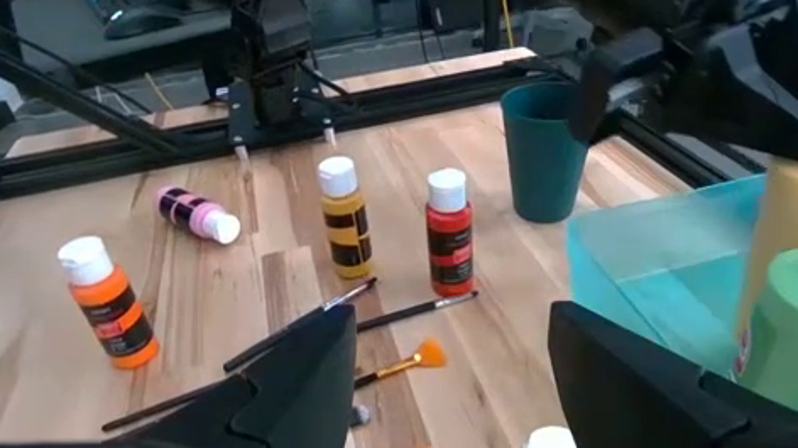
Q1. How much does the dark green cup measure along its longest side?
A1. 124 mm

Q2. how wide the yellow bottle at (340, 202) is?
A2. 31 mm

Q3. Does the dark green cup fit in 100 mm of space side to side?
A3. yep

Q4. Measure the width of the red bottle at (450, 213) from the image.
A4. 30 mm

Q5. What distance is there between the dark green cup at (546, 154) and the yellow bottle at (340, 202)?
A5. 173 mm

